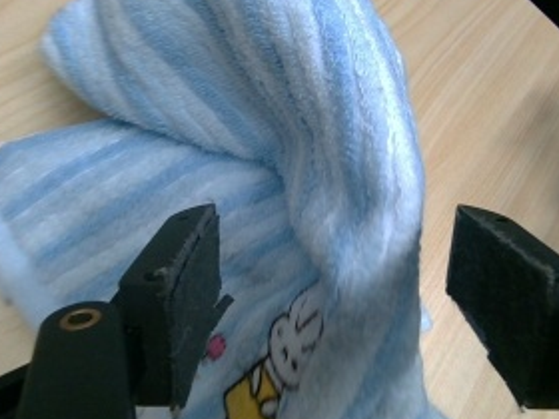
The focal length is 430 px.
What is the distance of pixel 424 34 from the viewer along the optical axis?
27.9cm

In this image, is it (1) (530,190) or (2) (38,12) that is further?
(1) (530,190)

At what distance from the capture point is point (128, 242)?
0.146 metres

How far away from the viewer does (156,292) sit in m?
0.069

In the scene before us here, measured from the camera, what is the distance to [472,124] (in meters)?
0.261

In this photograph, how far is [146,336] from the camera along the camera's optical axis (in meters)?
0.070

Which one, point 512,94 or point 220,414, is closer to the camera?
point 220,414

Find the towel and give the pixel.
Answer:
(304, 120)

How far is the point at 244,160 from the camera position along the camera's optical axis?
0.500 feet

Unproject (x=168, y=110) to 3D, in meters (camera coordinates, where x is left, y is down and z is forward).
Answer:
(0.036, -0.033, 0.144)

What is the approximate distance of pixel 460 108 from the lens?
26.2 cm

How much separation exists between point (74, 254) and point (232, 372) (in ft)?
0.211

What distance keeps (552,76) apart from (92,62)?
308 millimetres

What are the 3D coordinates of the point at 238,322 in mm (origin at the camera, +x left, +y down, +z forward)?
(13, 36, 138)

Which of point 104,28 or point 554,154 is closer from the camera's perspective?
point 104,28

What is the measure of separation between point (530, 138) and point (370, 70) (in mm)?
223

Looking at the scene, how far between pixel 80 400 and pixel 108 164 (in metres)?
0.109

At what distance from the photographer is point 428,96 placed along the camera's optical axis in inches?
10.14
